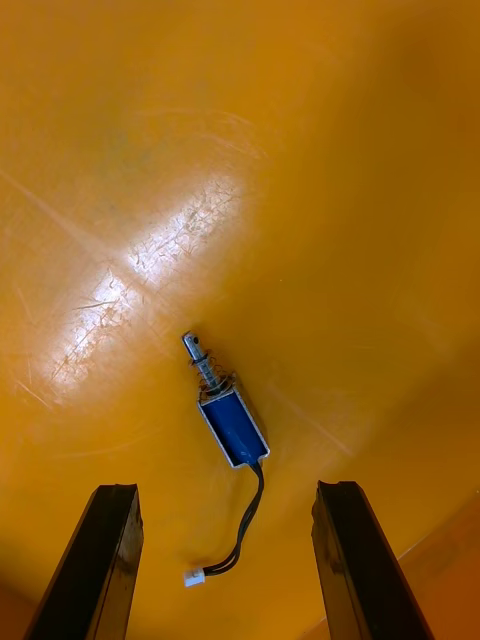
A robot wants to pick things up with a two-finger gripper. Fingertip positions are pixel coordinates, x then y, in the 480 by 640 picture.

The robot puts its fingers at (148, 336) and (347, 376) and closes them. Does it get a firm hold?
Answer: No

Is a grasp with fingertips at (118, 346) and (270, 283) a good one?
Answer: No

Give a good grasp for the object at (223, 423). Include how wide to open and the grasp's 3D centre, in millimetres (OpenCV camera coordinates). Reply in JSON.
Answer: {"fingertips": [[176, 413], [269, 373]], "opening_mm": 38, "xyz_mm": [-3, 30, 144]}

